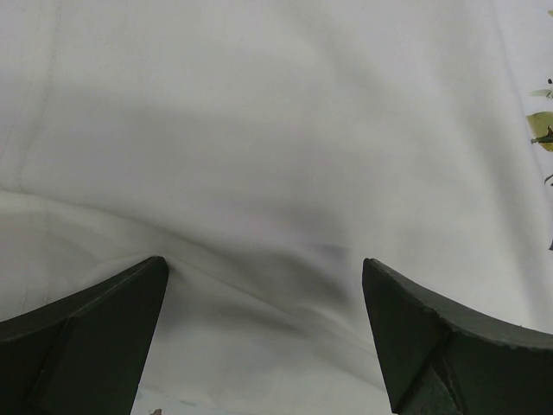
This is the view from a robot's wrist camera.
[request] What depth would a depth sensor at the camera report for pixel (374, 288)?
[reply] approx. 130 mm
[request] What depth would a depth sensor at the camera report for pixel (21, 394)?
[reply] approx. 65 mm
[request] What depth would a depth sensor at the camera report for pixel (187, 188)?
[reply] approx. 147 mm
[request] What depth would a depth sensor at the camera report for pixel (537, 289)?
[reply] approx. 185 mm
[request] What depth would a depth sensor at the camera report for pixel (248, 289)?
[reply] approx. 161 mm
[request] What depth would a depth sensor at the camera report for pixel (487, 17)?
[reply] approx. 151 mm
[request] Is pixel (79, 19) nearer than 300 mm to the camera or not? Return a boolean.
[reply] true
